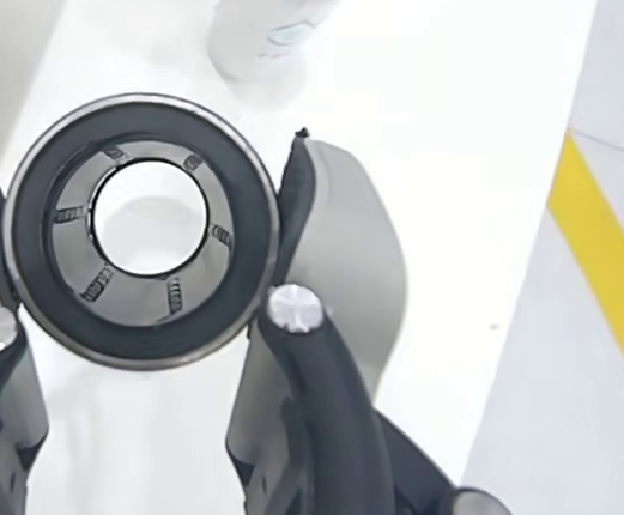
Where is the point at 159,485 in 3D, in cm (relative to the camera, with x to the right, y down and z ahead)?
(-6.6, 9.9, 24.9)

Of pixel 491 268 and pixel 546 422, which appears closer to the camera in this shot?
pixel 491 268

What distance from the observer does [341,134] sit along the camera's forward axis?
0.271 m

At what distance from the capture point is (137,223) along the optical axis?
244mm

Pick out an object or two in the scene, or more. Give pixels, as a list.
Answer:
- round black-rimmed metal ring [144, 234]

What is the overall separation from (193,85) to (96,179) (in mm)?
160

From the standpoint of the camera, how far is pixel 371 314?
0.333ft

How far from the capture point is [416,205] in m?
0.283

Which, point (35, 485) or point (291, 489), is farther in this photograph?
point (35, 485)

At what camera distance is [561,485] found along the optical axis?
1.012m

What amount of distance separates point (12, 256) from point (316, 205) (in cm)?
5.4

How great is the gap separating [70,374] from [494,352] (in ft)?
0.637

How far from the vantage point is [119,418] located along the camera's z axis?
0.243 metres

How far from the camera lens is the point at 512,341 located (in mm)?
988

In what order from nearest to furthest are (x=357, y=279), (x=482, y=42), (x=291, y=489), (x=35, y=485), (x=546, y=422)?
(x=291, y=489), (x=357, y=279), (x=35, y=485), (x=482, y=42), (x=546, y=422)

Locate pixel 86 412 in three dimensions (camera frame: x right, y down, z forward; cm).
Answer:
(-9.7, 6.8, 23.8)

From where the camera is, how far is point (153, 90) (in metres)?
0.244

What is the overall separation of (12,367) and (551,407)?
1.031 metres
